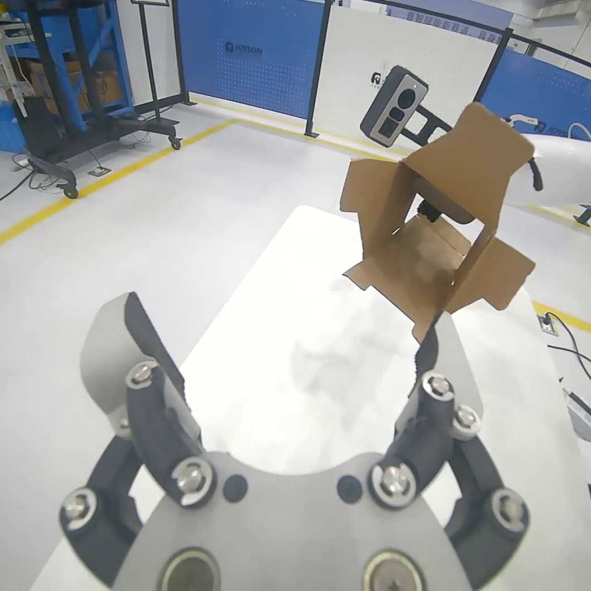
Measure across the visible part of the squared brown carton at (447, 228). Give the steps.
Physical span ≈ 10.6 cm
Endpoints: (412, 154), (481, 298)
Span in pixels = sqrt((481 - 412)^2 + (298 - 154)^2) = 160 px
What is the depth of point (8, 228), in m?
1.323
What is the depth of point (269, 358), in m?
0.386
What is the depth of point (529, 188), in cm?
30.0
